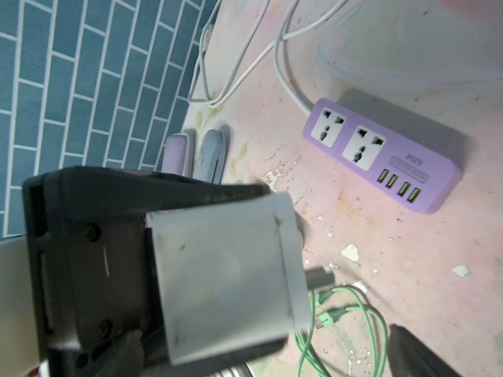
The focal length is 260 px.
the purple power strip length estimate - 15.9 centimetres
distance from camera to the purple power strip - 23.1 centimetres
